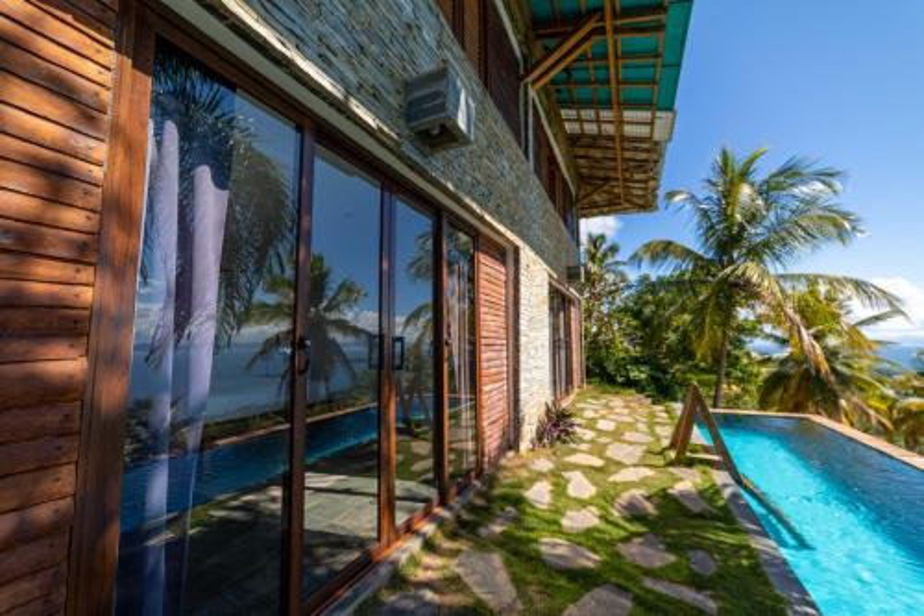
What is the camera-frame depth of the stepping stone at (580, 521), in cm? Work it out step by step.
Edges: (561, 523), (599, 517)
Actual span parallel to the image plane ≈ 35.2 cm
Apparent span = √((599 − 561)² + (523 − 517)²) = 38 px
Focal length ≈ 380 px
Depth = focal length × actual span / apparent span = 380 × 35.2 / 38 = 352.0 cm
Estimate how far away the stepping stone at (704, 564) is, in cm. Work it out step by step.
Edges: (689, 563), (717, 563)
Actual span parallel to the image plane ≈ 21.0 cm
Apparent span = 717 − 689 = 28 px
Depth = focal length × actual span / apparent span = 380 × 21.0 / 28 = 285.0 cm
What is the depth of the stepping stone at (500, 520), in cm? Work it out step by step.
Edges: (482, 537), (516, 509)
Actual span parallel to the image plane ≈ 37.4 cm
Apparent span = √((516 − 482)² + (537 − 509)²) = 44 px
Depth = focal length × actual span / apparent span = 380 × 37.4 / 44 = 323.0 cm
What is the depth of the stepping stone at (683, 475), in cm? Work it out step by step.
Edges: (667, 470), (699, 476)
Actual span parallel to the image plane ≈ 40.7 cm
Apparent span = √((699 − 667)² + (476 − 470)²) = 33 px
Depth = focal length × actual span / apparent span = 380 × 40.7 / 33 = 468.7 cm
